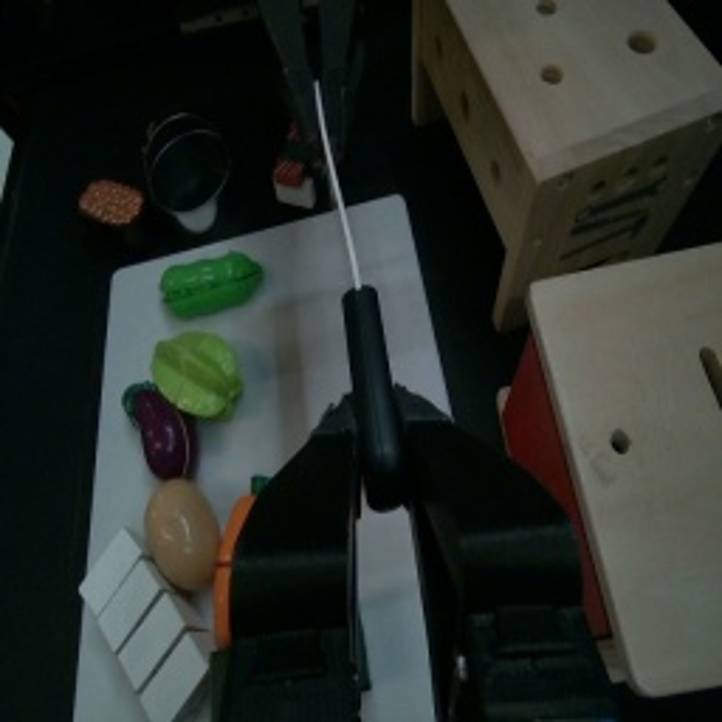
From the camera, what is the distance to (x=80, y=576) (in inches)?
12.36

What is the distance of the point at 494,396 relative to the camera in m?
0.340

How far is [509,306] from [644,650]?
0.194 metres

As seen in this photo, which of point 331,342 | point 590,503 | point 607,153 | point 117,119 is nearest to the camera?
point 590,503

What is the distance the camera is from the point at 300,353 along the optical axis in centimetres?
36.4

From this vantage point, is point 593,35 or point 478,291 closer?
point 593,35

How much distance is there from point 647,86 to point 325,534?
0.290 m

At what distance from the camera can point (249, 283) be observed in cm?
37.5

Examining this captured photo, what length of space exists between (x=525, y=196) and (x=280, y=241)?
0.750 feet

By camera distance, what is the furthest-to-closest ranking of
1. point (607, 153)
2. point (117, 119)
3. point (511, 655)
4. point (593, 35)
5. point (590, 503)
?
1. point (117, 119)
2. point (593, 35)
3. point (607, 153)
4. point (590, 503)
5. point (511, 655)

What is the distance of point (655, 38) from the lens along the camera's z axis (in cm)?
27.1

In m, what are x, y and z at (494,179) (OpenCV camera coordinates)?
(0.090, -0.093, 0.303)

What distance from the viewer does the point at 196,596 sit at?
0.296 meters

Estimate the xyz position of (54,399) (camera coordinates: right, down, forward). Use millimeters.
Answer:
(-260, 25, 371)

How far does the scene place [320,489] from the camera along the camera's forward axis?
0.088m

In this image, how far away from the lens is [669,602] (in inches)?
7.20

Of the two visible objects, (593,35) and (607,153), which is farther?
(593,35)

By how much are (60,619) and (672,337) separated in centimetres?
40.3

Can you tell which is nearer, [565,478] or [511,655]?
[511,655]

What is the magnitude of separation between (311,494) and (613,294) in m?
0.210

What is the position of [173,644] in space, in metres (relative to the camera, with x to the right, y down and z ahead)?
(-0.111, 0.125, 0.258)

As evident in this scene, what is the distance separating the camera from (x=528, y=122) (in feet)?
0.847

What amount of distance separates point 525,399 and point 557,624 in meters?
0.209
